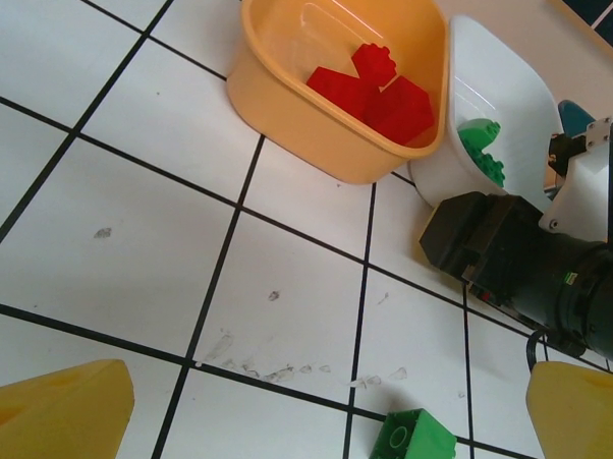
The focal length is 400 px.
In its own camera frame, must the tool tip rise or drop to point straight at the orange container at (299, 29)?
The answer is up.
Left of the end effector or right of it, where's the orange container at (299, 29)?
The answer is left.
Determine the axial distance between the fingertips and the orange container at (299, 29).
34.4 cm or so.
